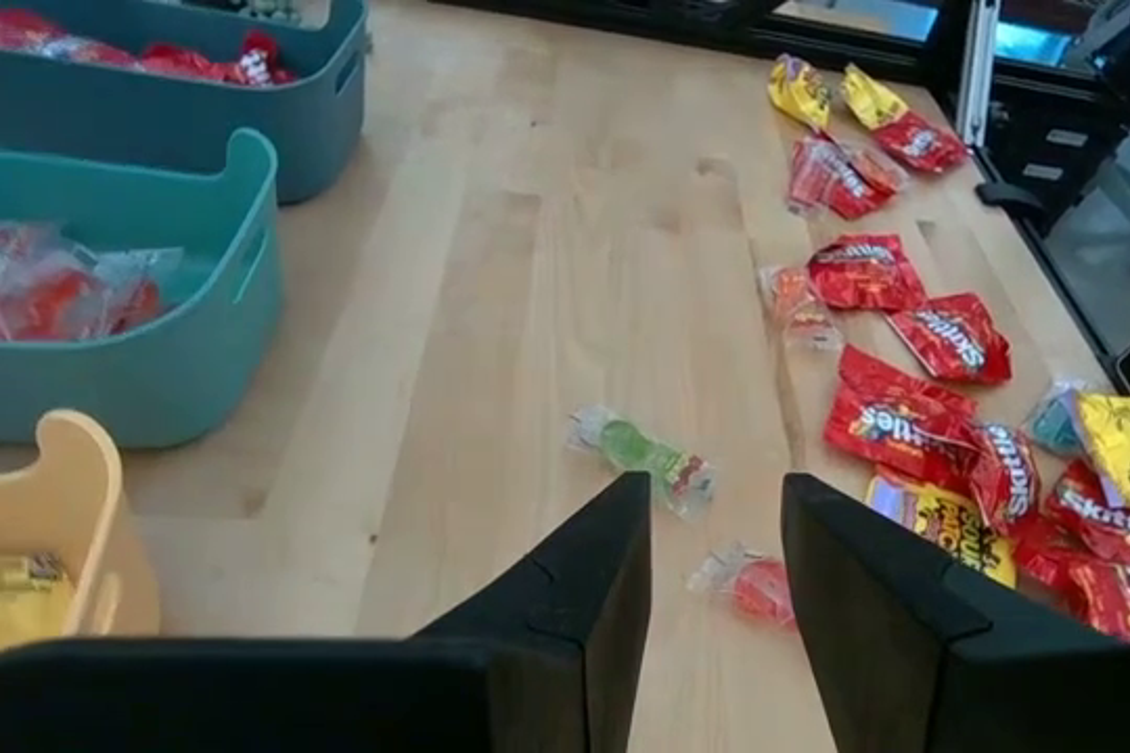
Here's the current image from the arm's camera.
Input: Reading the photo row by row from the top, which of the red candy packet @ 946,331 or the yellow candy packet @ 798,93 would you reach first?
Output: The yellow candy packet.
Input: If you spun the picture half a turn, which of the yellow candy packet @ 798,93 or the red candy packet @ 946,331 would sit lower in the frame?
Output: The yellow candy packet.
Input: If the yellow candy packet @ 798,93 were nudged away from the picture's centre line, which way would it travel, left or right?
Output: Right.
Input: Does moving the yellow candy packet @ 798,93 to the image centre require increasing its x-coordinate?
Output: No.
